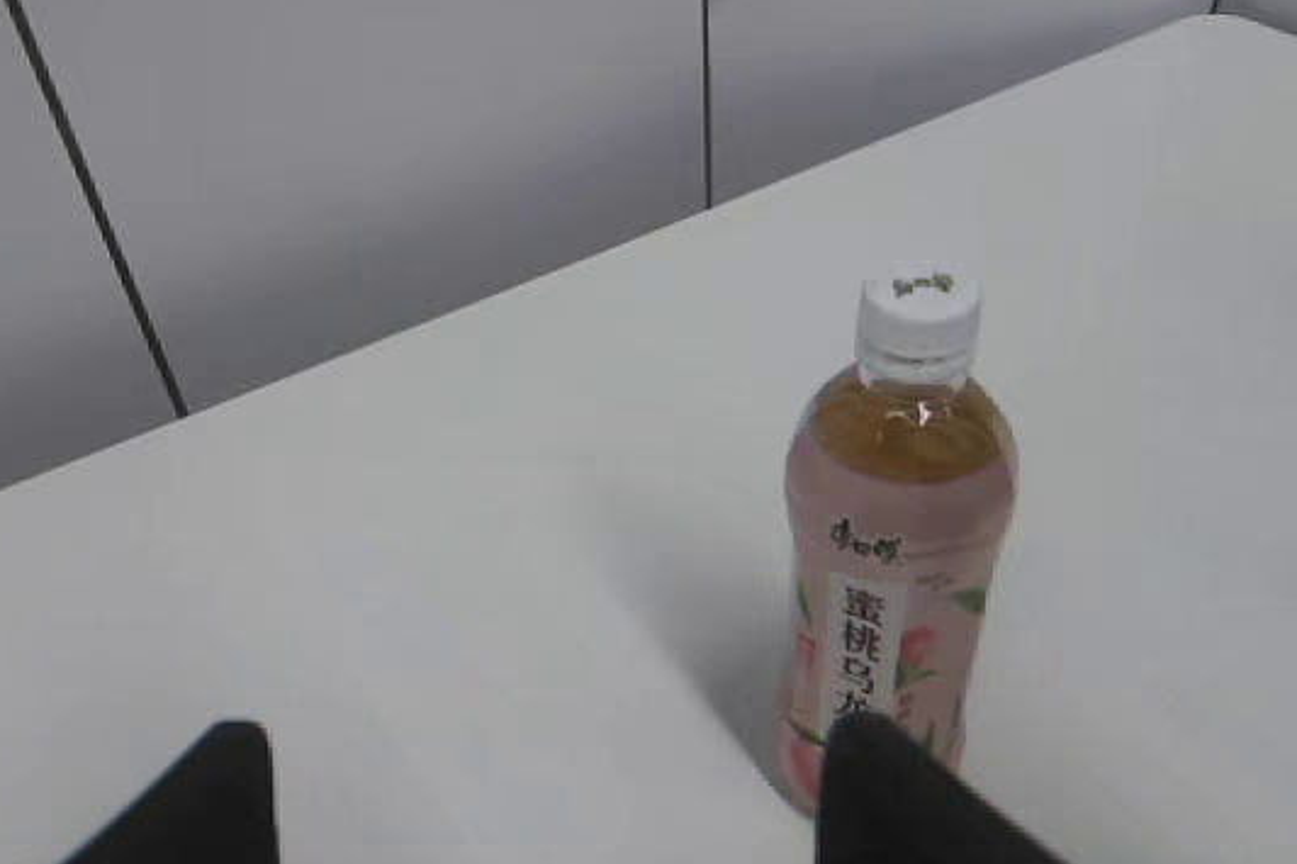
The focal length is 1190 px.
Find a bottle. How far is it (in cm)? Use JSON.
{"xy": [899, 558], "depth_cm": 33.5}
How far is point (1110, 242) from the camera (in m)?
0.683
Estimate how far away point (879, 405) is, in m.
0.329
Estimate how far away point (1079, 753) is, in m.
0.444
